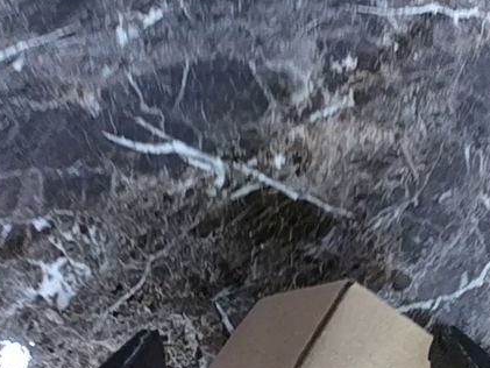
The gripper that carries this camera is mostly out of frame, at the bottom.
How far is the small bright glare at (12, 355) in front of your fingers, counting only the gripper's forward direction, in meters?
About 0.036 m
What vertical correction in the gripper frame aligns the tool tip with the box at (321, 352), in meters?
0.028 m down
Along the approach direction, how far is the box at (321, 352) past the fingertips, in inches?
About 0.8 in
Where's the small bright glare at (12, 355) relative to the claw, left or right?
Left
